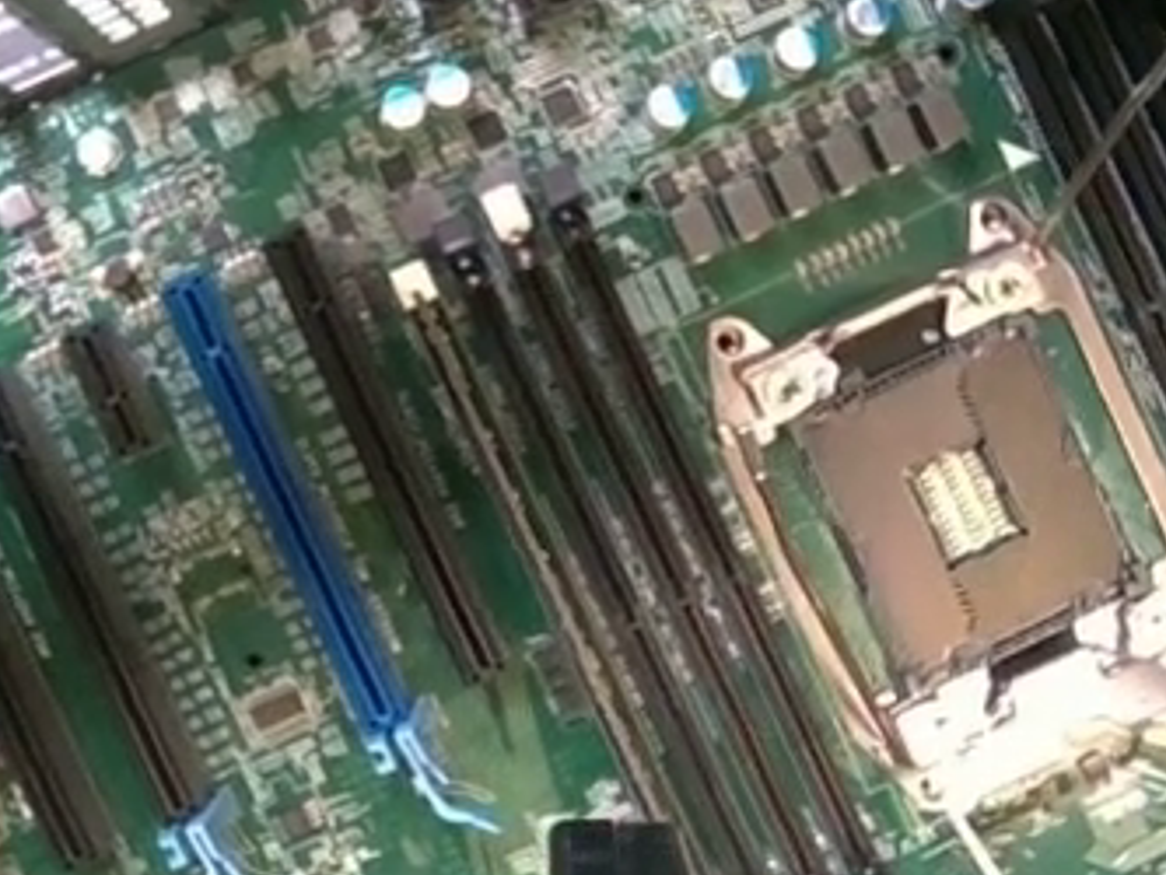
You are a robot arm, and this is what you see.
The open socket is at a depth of 10.4 inches.
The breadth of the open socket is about 3.0 inches.
